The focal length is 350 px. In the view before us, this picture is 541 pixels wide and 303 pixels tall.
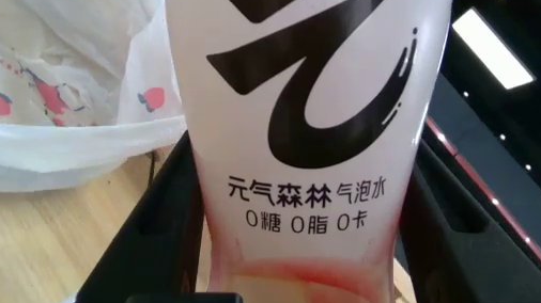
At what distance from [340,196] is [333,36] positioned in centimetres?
3.5

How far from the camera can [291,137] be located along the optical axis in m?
0.072

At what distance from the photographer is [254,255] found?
0.292ft

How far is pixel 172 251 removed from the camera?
7.4cm

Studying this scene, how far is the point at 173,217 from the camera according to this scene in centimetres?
8.2

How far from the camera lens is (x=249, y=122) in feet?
0.236

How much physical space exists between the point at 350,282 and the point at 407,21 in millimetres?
65

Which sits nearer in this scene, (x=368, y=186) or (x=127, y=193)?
(x=368, y=186)

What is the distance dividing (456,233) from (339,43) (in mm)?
50

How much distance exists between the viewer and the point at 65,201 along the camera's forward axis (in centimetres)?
28.6

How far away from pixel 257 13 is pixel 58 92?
401mm

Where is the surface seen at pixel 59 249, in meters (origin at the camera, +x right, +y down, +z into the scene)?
(-0.149, 0.069, 0.248)

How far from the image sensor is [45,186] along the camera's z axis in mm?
245

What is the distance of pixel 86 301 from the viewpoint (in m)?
0.064

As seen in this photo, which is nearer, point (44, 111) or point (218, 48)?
point (218, 48)

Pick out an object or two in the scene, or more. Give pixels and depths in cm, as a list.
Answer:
- shopping bag (28,68): 36.5 cm
- bottle (312,111): 6.9 cm

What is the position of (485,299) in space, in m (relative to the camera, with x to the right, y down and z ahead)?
(0.039, 0.027, 0.064)

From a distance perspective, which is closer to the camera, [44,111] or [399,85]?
[399,85]
